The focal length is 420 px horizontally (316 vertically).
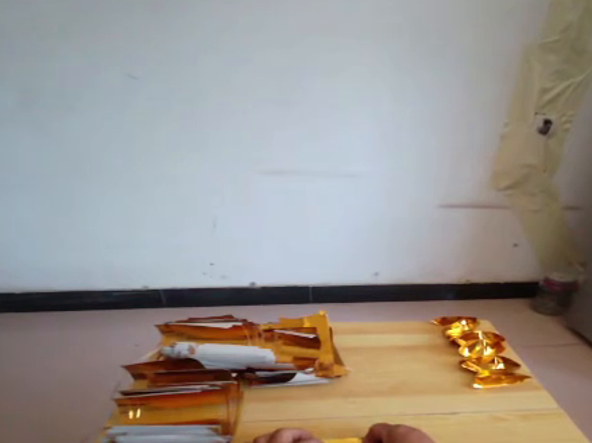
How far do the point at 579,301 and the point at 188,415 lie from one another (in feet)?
5.926

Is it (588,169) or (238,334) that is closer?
(238,334)

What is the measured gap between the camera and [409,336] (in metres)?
0.695

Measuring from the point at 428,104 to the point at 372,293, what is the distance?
1.017 m

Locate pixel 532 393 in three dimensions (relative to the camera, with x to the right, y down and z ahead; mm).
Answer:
(338, 320, 509)

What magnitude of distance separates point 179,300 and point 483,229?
1340 millimetres

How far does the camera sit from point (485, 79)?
1.541 m

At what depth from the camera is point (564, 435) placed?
426 mm

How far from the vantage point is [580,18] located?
4.715 ft

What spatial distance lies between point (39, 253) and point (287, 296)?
97.0 cm

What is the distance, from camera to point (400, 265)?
175.2cm

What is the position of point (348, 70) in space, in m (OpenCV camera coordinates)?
(0.187, -0.629, 1.595)

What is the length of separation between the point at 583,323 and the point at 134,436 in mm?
1820

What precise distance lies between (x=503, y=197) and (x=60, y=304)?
1.917 meters

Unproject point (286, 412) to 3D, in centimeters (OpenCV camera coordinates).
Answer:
(-1.9, 33.1, 51.0)

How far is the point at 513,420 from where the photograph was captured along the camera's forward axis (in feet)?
1.505

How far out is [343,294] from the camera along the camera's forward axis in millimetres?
1941

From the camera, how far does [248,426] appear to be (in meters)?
0.483

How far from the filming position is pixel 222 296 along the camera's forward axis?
1.894 metres
